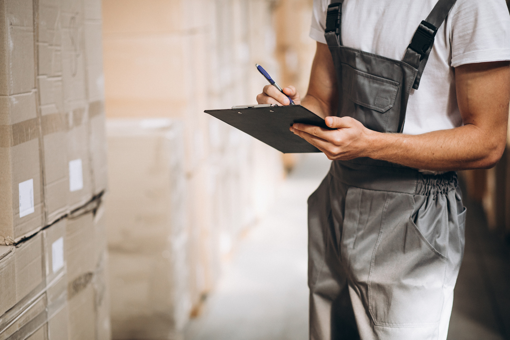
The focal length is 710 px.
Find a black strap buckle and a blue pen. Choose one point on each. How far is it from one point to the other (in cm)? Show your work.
Black strap buckle: at (423, 38), depth ≈ 132.8 cm
Blue pen: at (272, 81), depth ≈ 143.0 cm
Offset in the image plane ≈ 29.0 cm
Depth offset = 143.0 - 132.8 = 10.2 cm
Straight-line distance = sqrt(offset in the image plane^2 + depth offset^2) = sqrt(29.0^2 + 10.2^2) = 30.7 cm
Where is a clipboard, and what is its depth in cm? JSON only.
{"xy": [272, 125], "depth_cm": 137.4}
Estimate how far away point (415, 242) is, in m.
1.377
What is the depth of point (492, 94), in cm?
130.8
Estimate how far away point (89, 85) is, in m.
1.561
